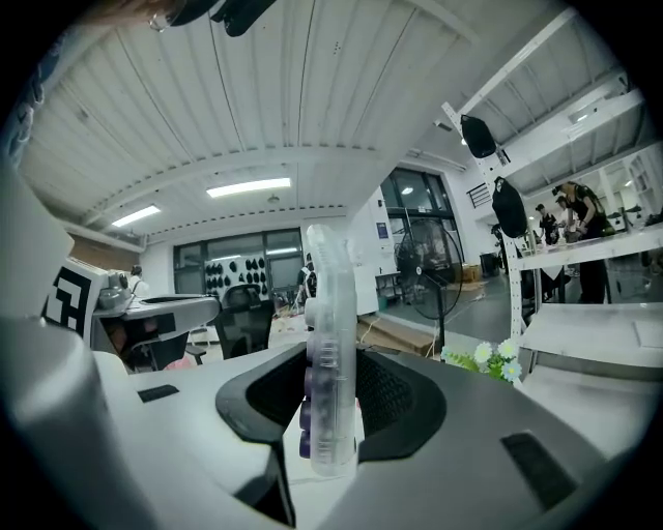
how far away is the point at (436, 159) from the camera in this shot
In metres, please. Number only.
4.71

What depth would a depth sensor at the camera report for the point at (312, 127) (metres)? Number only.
1.49

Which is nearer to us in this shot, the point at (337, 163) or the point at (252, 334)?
point at (252, 334)

